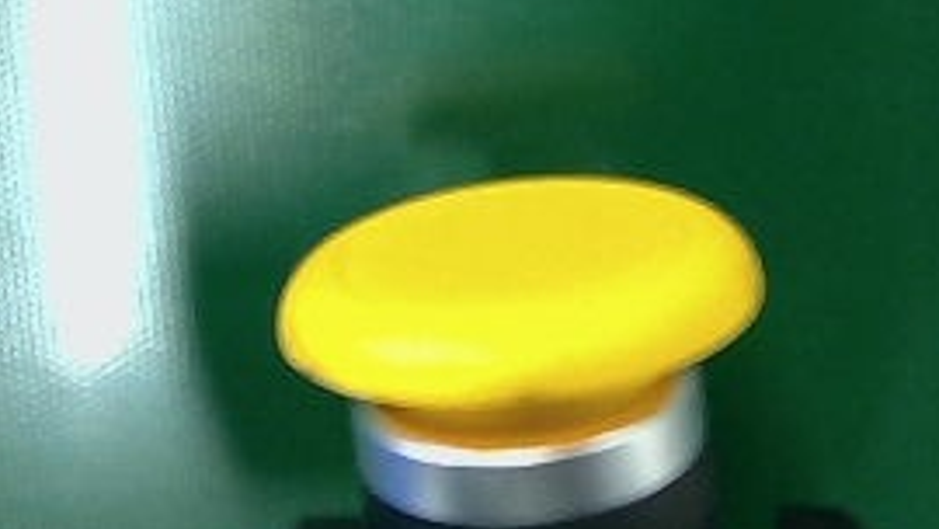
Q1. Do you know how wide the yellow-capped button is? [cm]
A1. 4.1

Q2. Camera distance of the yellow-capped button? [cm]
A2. 13.2

